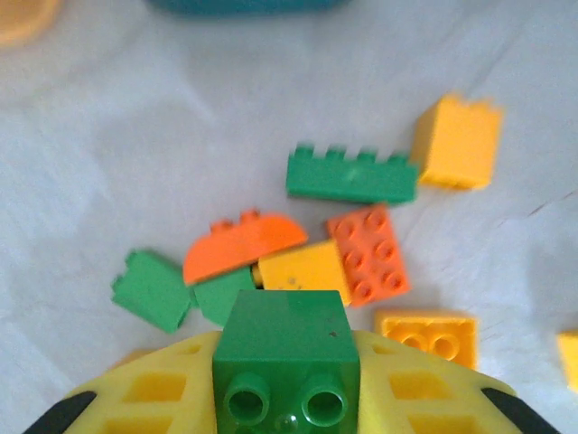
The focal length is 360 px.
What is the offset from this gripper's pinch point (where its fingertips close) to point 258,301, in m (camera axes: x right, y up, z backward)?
(-0.008, 0.012, -0.004)

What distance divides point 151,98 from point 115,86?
23mm

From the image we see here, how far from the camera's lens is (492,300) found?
0.653 ft

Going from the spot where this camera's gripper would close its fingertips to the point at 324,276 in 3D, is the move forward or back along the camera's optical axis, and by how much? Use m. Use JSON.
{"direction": "forward", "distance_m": 0.077}

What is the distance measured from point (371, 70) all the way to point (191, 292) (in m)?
0.16

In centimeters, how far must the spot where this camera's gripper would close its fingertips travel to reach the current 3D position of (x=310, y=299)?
1.5

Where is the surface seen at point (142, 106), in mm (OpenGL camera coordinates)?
(-83, 65, -206)

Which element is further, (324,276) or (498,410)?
(324,276)

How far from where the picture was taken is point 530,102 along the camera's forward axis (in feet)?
0.66

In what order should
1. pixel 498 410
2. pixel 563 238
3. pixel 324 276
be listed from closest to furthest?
1. pixel 498 410
2. pixel 324 276
3. pixel 563 238

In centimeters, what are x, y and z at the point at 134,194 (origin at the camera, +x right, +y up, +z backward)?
(-8.7, 1.3, -20.5)

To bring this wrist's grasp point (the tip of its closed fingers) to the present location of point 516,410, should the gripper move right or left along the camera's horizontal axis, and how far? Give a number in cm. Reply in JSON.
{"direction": "right", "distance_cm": 3.6}

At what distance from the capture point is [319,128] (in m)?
0.20

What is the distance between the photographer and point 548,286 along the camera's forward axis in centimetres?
19.9

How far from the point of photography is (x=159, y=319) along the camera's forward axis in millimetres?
187

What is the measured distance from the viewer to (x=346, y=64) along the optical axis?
0.20 m

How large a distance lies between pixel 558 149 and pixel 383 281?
13.0cm

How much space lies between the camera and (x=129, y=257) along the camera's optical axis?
0.19 meters

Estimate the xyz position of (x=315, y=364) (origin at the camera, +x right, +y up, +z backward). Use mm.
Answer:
(6, -29, -70)

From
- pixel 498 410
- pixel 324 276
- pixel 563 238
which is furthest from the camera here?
pixel 563 238

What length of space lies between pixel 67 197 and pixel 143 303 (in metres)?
0.08

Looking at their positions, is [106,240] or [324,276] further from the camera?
[106,240]

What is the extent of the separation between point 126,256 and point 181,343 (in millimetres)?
139

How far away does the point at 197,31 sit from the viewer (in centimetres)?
20.7

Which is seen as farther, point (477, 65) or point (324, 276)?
point (477, 65)

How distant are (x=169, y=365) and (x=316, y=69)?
182 mm

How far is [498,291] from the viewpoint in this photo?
0.20 m
